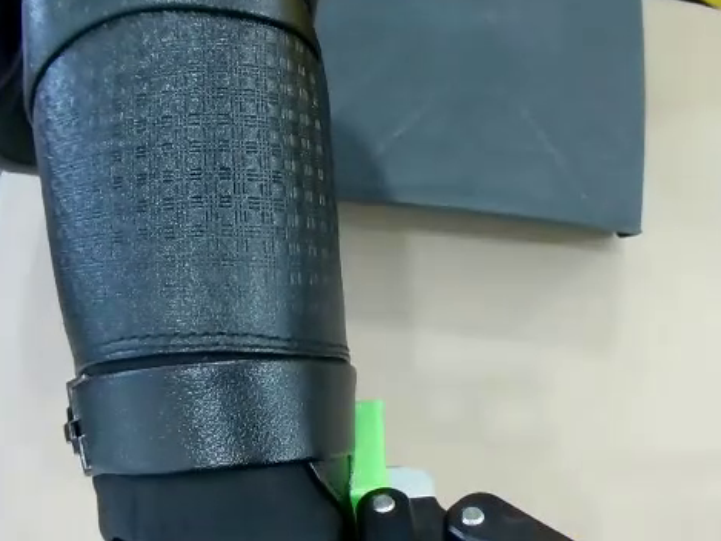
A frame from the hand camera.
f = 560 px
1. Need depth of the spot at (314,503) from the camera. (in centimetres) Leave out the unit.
10.0
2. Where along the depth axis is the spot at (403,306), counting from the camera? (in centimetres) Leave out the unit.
37.2
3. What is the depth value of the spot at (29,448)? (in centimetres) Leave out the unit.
38.3
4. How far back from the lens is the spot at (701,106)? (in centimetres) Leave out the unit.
37.8
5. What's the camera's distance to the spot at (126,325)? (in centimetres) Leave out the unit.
9.9
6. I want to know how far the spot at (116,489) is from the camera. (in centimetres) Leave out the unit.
9.8
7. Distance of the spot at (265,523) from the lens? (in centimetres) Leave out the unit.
9.4
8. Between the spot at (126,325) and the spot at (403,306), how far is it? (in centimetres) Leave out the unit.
28.3
